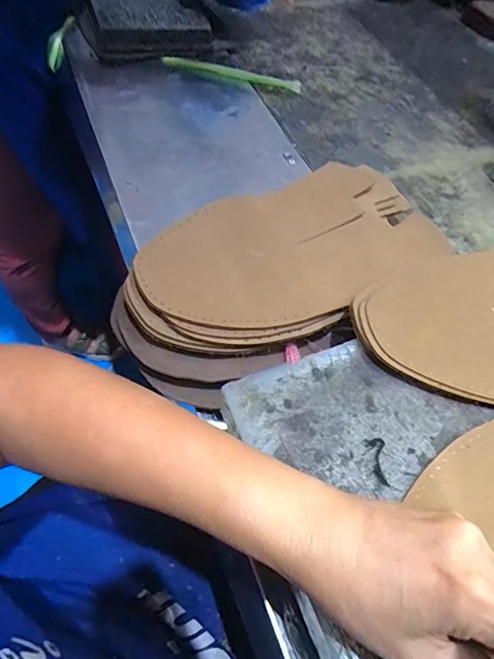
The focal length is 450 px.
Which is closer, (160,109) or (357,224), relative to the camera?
(357,224)

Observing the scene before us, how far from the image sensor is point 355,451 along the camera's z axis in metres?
0.29

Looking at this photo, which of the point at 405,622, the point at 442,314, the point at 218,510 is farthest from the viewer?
the point at 442,314

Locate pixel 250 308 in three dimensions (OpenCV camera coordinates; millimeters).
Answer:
(3, -16, 348)

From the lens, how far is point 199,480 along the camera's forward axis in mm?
211

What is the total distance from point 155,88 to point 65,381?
530 mm

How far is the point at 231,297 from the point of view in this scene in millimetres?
350

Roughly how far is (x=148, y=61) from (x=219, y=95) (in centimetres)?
11.4

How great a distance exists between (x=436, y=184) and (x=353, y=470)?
0.44 metres

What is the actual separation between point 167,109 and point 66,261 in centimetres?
63.1

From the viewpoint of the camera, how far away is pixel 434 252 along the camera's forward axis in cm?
39.2

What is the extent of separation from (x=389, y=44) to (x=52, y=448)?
0.86 metres

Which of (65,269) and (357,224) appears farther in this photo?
(65,269)

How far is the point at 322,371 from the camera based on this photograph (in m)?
0.32

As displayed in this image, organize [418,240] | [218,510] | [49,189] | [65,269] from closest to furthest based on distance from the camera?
[218,510]
[418,240]
[49,189]
[65,269]

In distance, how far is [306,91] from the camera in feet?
2.16

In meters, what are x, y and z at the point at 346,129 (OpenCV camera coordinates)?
(0.138, -0.278, 0.618)

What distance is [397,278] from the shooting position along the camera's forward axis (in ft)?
1.20

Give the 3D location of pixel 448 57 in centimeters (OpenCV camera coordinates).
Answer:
(34.6, -46.7, 76.5)

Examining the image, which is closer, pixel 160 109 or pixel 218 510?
pixel 218 510

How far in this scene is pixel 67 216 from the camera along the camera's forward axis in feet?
3.15

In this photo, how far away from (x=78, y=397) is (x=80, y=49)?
1.998 ft

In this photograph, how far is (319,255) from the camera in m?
0.39
